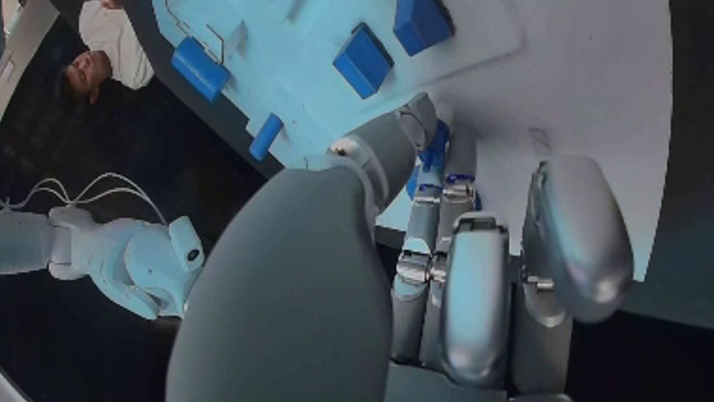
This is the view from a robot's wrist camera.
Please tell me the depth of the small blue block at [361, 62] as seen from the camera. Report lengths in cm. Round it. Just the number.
10
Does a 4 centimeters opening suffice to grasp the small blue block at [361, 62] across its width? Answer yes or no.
Yes.
